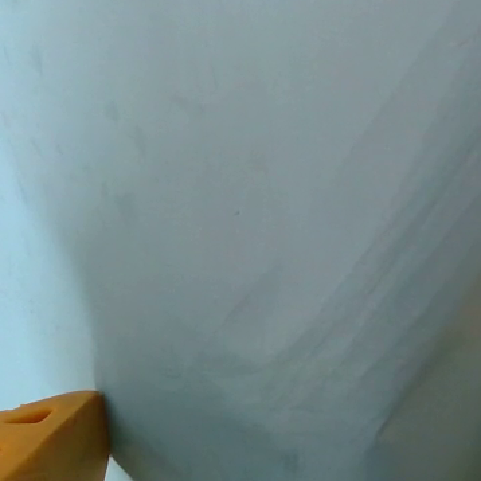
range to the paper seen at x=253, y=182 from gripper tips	43mm
